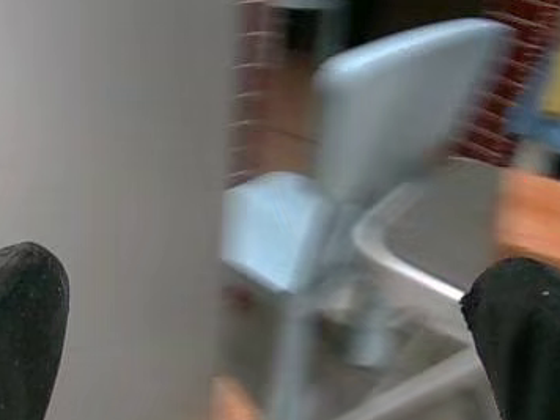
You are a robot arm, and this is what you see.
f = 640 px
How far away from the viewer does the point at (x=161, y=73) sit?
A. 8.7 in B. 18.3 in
B
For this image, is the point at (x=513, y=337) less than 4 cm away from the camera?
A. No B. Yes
A
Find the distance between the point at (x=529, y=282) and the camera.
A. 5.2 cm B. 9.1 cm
B
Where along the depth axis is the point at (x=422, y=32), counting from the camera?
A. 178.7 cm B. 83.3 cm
B
